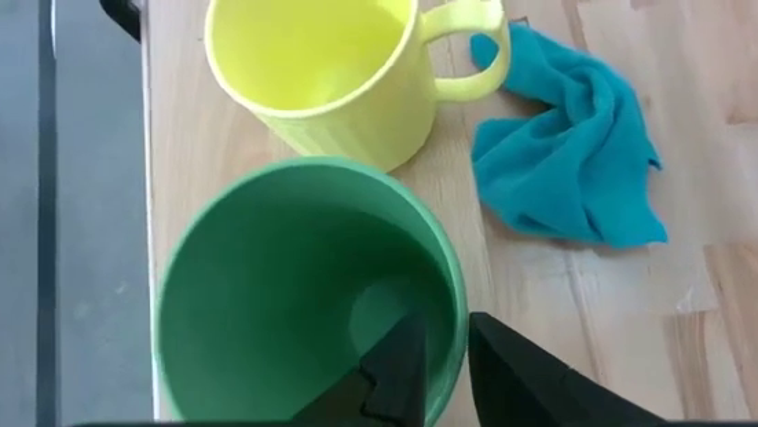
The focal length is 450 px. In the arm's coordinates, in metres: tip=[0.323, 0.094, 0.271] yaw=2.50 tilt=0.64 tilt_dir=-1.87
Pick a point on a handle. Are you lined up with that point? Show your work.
Handle: pixel (480, 22)
Where the gripper would land, going straight down: (500, 356)
Offset right in the image ≈ 0.009 m, after correcting for the viewing angle (in raw pixels, the point is left of the landing spot)
Offset up in the image ≈ 0.118 m
Image right, in the arm's axes = (cos(yaw), sin(yaw)) = (cos(2.50), sin(2.50)) = (-0.801, 0.598)
Image up, in the arm's axes = (-sin(yaw), cos(yaw)) = (-0.598, -0.801)
Move = offset right × image right + offset up × image up = 0.009 × (-0.801, 0.598) + 0.118 × (-0.598, -0.801) = (-0.078, -0.089) m
Target = tip + move = (0.323, 0.094) + (-0.078, -0.089) = (0.245, 0.005) m
Length of the move = √((-0.078)² + (-0.089)²) = 0.118 m
Lined up (within 0.02 m)? 0.118 ≥ 0.02, so no
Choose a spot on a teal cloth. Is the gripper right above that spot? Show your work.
Teal cloth: pixel (563, 160)
Where the gripper would land, going straight down: (500, 356)
Offset right in the image ≈ 0.053 m
Offset up in the image ≈ 0.131 m
Image right, in the arm's axes = (cos(yaw), sin(yaw)) = (cos(2.50), sin(2.50)) = (-0.801, 0.598)
Image up, in the arm's axes = (-sin(yaw), cos(yaw)) = (-0.598, -0.801)
Move = offset right × image right + offset up × image up = 0.053 × (-0.801, 0.598) + 0.131 × (-0.598, -0.801) = (-0.121, -0.073) m
Target = tip + move = (0.323, 0.094) + (-0.121, -0.073) = (0.202, 0.021) m
Length of the move = √((-0.121)² + (-0.073)²) = 0.141 m
Lined up (within 0.02 m)? 0.141 ≥ 0.02, so no
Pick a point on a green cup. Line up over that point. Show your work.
Green cup: pixel (315, 254)
Where the gripper would land, going straight down: (500, 356)
Offset right in the image ≈ -0.053 m
Offset up in the image ≈ 0.031 m
Image right, in the arm's axes = (cos(yaw), sin(yaw)) = (cos(2.50), sin(2.50)) = (-0.801, 0.598)
Image up, in the arm's axes = (-sin(yaw), cos(yaw)) = (-0.598, -0.801)
Move = offset right × image right + offset up × image up = -0.053 × (-0.801, 0.598) + 0.031 × (-0.598, -0.801) = (0.024, -0.057) m
Target = tip + move = (0.323, 0.094) + (0.024, -0.057) = (0.347, 0.037) m
Length of the move = √(0.024² + (-0.057)²) = 0.062 m
Lined up before moving (within 0.02 m)? 0.062 ≥ 0.02, so no
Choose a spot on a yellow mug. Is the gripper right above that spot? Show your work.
Yellow mug: pixel (318, 61)
Where the gripper would land, going straight down: (500, 356)
Offset right in the image ≈ -0.074 m
Offset up in the image ≈ 0.141 m
Image right, in the arm's axes = (cos(yaw), sin(yaw)) = (cos(2.50), sin(2.50)) = (-0.801, 0.598)
Image up, in the arm's axes = (-sin(yaw), cos(yaw)) = (-0.598, -0.801)
Move = offset right × image right + offset up × image up = -0.074 × (-0.801, 0.598) + 0.141 × (-0.598, -0.801) = (-0.025, -0.157) m
Target = tip + move = (0.323, 0.094) + (-0.025, -0.157) = (0.298, -0.063) m
Length of the move = √((-0.025)² + (-0.157)²) = 0.159 m
Lined up (within 0.02 m)? 0.159 ≥ 0.02, so no
